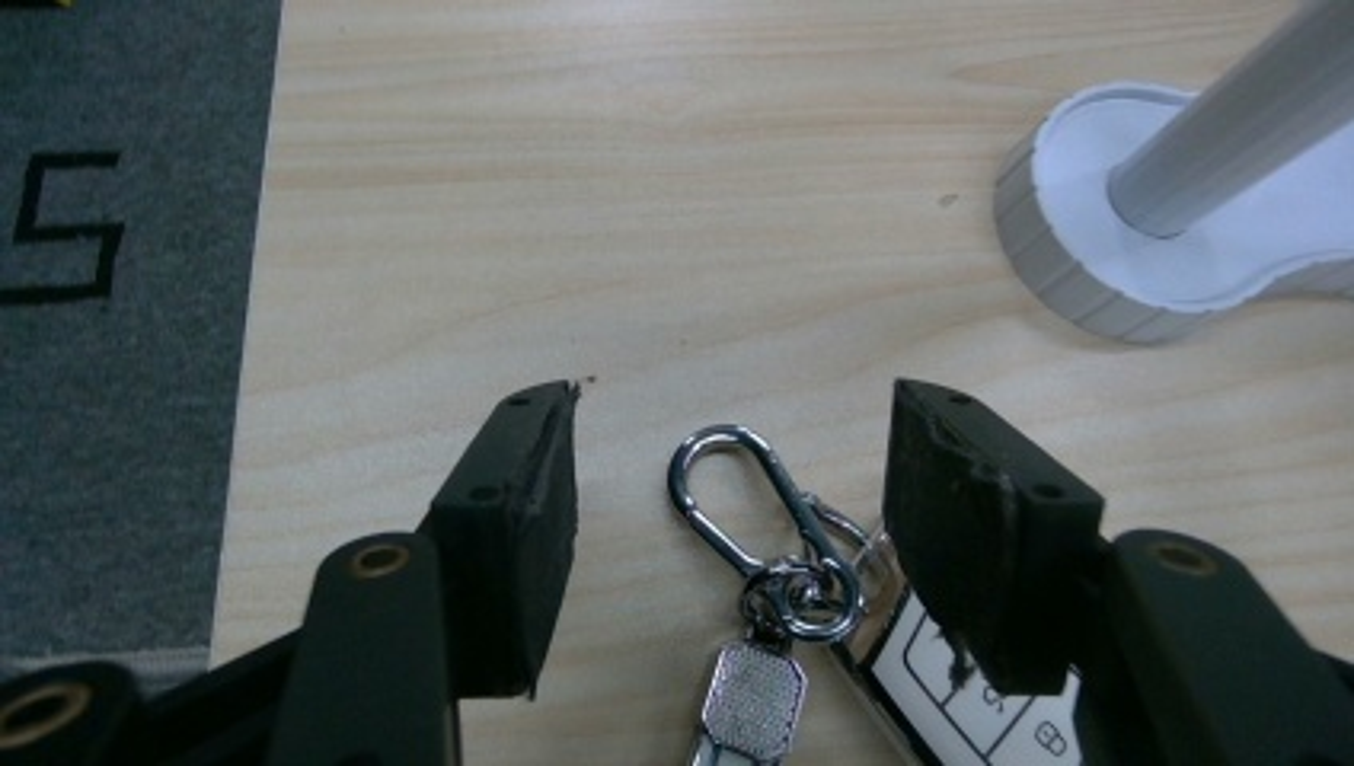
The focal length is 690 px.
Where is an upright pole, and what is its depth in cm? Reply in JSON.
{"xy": [1227, 129], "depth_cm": 12.7}
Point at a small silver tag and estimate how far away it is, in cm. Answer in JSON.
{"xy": [752, 703], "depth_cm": 12.3}
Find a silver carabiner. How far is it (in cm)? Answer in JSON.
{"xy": [736, 496], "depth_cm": 13.9}
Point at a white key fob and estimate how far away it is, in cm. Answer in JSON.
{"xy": [959, 703], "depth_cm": 11.9}
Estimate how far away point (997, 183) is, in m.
0.168
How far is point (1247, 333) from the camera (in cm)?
16.2
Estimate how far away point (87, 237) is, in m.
0.802
